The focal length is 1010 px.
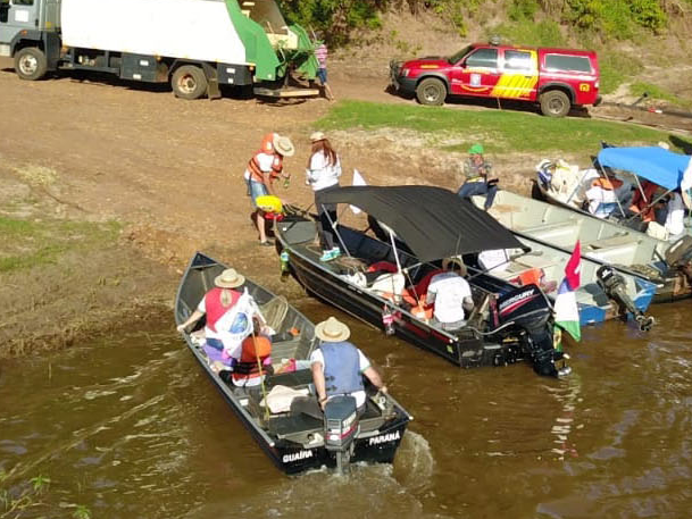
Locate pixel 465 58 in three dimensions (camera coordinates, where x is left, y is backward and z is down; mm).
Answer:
(-2898, -24278, -4885)

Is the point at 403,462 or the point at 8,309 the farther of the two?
the point at 8,309

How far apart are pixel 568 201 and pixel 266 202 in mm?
5373

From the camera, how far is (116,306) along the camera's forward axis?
13919mm

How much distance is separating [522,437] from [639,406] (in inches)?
67.0

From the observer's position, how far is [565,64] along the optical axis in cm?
2425

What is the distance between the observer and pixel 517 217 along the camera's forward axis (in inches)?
650

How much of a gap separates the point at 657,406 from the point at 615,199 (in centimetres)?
581

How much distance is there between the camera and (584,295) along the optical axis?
1391cm

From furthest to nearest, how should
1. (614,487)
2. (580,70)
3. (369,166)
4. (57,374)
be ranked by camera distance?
(580,70), (369,166), (57,374), (614,487)

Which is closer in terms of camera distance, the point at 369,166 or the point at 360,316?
the point at 360,316

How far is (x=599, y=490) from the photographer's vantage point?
1015cm

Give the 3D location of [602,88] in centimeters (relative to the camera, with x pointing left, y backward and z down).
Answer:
(-739, -2837, -494)

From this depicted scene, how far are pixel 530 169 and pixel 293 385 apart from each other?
10397 mm

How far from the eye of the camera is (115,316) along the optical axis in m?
13.7

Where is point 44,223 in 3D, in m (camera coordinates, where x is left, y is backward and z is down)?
(4.31, -15.44, -0.55)

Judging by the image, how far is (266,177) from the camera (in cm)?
1601

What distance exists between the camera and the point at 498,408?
11.8 metres

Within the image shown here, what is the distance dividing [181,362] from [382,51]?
59.1 feet

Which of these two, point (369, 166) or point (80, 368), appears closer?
point (80, 368)

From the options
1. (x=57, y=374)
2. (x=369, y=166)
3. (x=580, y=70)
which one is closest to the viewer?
(x=57, y=374)

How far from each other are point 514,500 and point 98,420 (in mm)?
4537

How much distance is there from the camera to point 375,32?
29.3 metres
